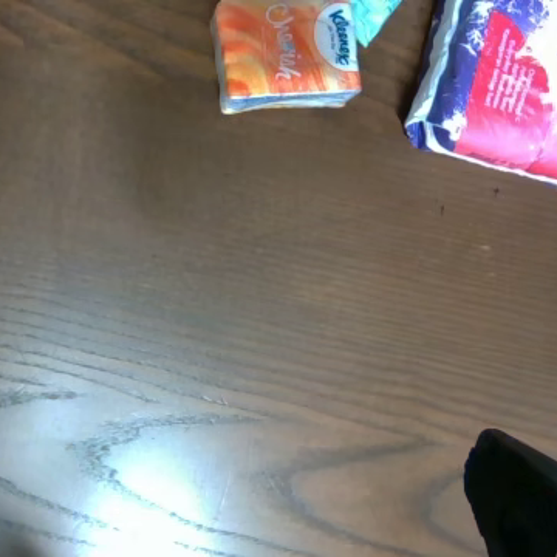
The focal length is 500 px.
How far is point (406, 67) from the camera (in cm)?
29.6
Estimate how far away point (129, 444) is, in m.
0.295
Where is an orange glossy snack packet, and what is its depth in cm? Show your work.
Location: (285, 41)
Edge pixels: (217, 57), (356, 48)
Apparent size = √((356 - 217)² + (57 - 48)²) = 139 px
Real size ≈ 7.3 cm
Distance from the camera = focal length · real size / apparent size = 500 · 7.3 / 139 = 26.3 cm
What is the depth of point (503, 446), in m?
0.086
